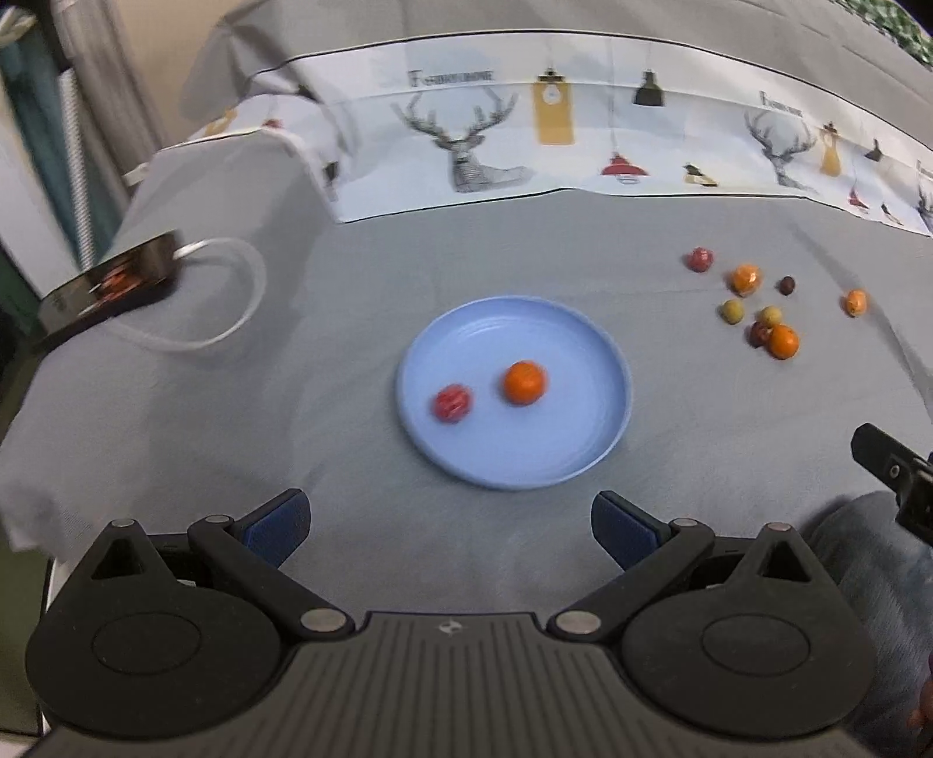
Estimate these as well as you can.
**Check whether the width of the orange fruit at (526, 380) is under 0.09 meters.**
yes

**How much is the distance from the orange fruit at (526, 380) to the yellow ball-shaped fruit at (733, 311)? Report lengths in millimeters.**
about 267 millimeters

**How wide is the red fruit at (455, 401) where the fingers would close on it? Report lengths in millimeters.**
about 32 millimeters

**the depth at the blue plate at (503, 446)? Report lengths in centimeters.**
about 35.1 centimeters

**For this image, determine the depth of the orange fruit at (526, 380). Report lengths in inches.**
about 14.1 inches

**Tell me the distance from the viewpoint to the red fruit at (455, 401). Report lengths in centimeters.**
about 35.6 centimeters

